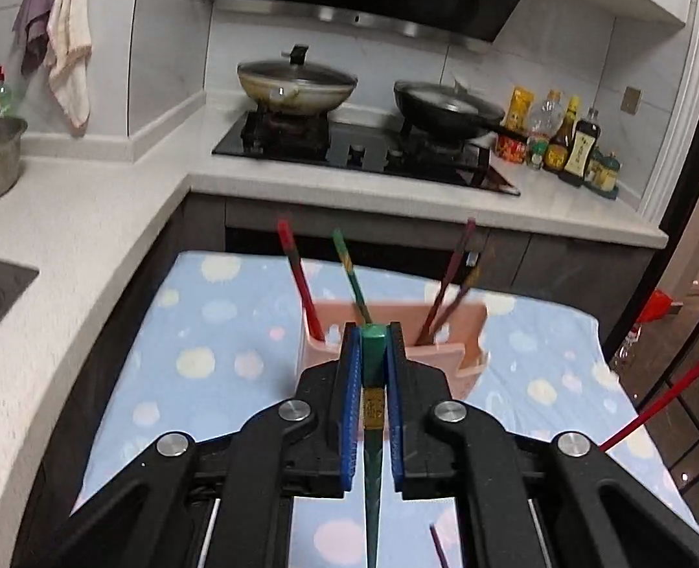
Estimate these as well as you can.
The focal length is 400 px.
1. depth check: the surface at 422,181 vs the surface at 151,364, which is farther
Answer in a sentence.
The surface at 422,181 sits farther back.
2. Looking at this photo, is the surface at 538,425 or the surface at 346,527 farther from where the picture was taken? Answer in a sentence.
The surface at 538,425, it's more distant.
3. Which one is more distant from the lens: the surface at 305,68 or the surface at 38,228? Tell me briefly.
the surface at 305,68
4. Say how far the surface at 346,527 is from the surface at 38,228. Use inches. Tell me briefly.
Looks like 23.1 inches.
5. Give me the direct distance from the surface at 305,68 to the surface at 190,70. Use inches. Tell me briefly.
14.9 inches or so.
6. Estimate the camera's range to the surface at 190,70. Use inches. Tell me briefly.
38.1 inches or so.
